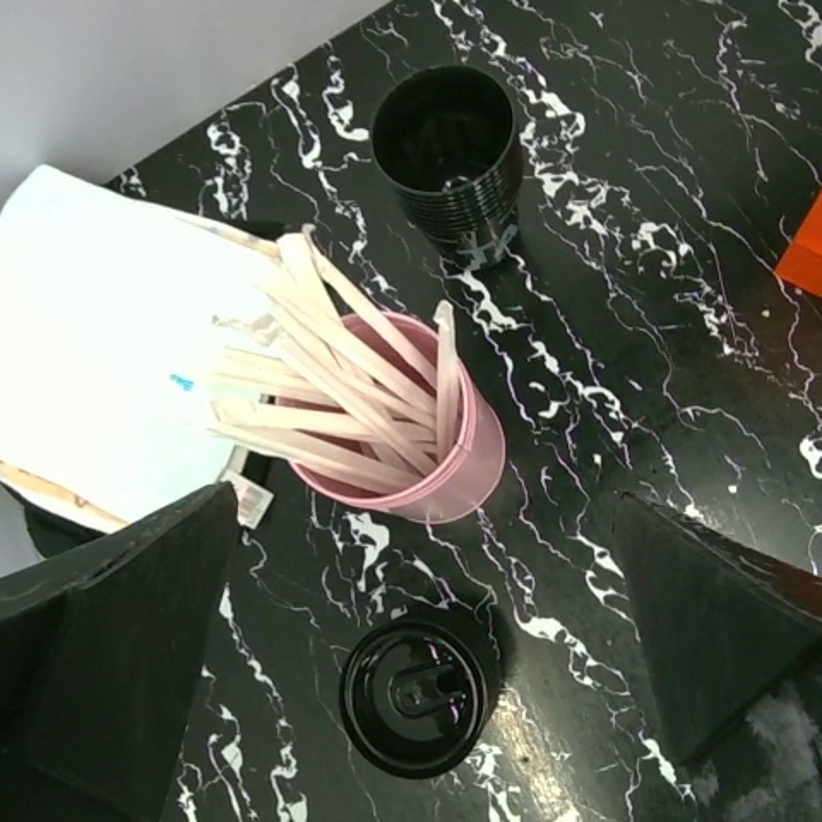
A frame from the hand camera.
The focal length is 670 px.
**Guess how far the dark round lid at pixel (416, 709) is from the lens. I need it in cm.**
40.3 cm

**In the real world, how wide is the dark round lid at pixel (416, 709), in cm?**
8.9 cm

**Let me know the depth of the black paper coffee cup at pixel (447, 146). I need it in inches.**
18.2 in

